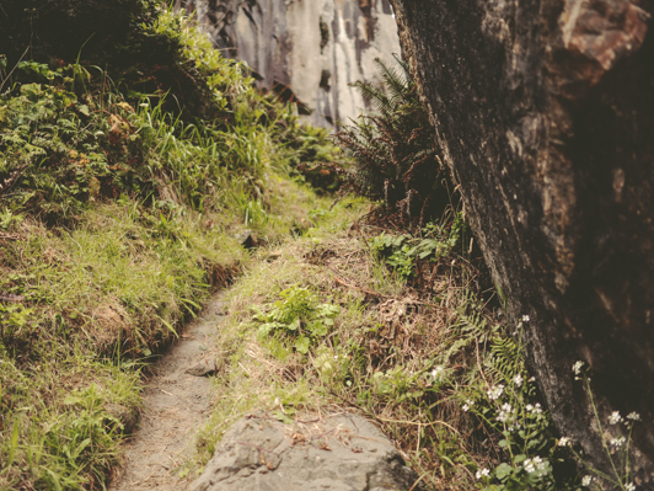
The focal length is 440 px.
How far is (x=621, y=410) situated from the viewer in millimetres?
2087

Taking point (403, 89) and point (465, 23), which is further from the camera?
point (403, 89)

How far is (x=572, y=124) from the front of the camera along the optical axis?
1768 mm

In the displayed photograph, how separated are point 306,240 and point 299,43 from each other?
5.62 meters

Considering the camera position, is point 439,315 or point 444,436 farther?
point 439,315

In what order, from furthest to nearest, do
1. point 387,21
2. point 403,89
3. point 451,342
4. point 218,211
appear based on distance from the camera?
1. point 387,21
2. point 218,211
3. point 403,89
4. point 451,342

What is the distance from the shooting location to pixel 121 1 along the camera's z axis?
4430mm

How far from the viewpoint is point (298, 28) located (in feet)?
27.9

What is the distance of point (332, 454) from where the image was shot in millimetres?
2263

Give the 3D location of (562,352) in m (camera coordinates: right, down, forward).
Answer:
(1.16, 0.53, 2.25)

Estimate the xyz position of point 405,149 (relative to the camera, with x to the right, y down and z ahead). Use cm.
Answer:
(65, -81, 378)

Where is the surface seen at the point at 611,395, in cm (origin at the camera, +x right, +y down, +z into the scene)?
(130, 69, 211)

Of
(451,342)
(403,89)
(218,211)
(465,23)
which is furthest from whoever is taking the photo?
(218,211)

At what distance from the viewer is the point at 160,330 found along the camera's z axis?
11.4ft

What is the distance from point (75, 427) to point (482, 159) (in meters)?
2.68

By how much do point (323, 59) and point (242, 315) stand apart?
6696mm

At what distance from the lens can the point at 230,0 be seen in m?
7.69

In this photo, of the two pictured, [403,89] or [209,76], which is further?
[209,76]

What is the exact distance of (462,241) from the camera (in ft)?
10.6

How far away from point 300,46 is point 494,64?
23.5 feet

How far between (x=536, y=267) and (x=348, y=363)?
125 centimetres

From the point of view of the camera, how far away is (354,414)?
2586mm

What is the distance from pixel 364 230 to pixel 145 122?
8.67 feet
